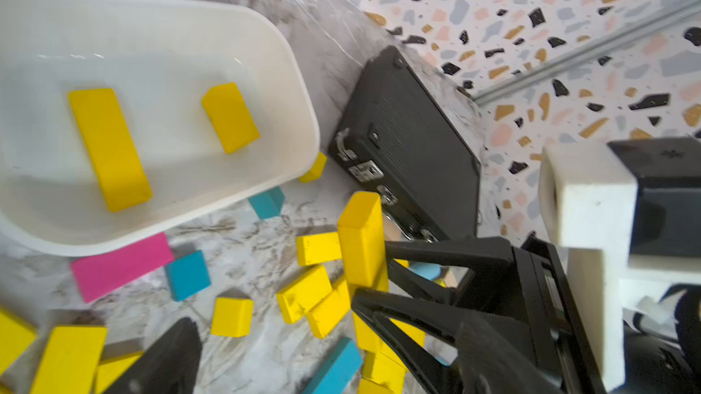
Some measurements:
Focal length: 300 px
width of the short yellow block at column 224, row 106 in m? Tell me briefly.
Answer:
About 0.035 m.
